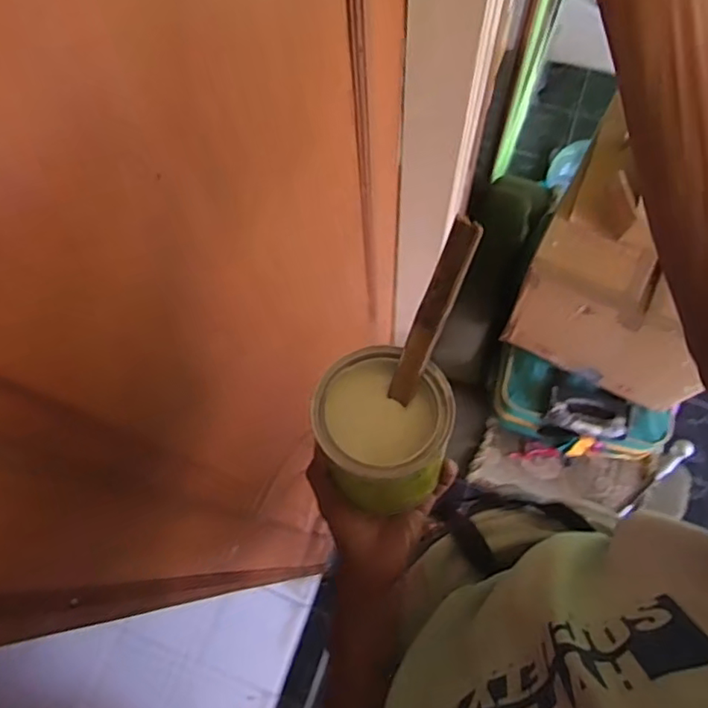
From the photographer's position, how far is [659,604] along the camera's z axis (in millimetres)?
317

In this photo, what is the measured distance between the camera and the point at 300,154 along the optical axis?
1.849 feet

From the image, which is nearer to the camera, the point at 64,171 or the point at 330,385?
the point at 64,171

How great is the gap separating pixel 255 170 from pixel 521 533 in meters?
0.39

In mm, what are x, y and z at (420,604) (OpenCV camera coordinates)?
(60, 224, 516)

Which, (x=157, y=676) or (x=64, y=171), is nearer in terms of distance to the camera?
(x=64, y=171)

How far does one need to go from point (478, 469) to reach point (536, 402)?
311 mm

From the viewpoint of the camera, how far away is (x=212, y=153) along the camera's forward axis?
0.40 meters

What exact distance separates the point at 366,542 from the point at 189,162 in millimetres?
335

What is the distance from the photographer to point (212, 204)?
0.42 meters

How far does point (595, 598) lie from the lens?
0.36 meters

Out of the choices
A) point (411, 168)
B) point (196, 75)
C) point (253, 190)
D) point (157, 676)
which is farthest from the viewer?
point (157, 676)

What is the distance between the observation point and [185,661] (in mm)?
2189

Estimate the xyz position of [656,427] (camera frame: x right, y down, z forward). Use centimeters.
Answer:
(74.5, 18.1, 142.1)

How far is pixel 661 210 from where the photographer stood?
341 millimetres

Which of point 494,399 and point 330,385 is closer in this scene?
point 330,385

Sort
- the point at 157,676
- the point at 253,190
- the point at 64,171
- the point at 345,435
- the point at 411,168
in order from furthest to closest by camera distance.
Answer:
the point at 157,676 > the point at 411,168 > the point at 253,190 > the point at 345,435 > the point at 64,171

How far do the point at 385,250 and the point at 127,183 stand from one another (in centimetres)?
74.8

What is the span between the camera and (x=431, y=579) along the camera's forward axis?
525 millimetres

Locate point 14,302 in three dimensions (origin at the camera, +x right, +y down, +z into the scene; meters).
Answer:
(-0.160, -0.024, 0.272)

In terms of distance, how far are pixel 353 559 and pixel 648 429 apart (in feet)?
3.92

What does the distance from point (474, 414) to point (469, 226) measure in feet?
4.07

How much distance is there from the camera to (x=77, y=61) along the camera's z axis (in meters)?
0.26
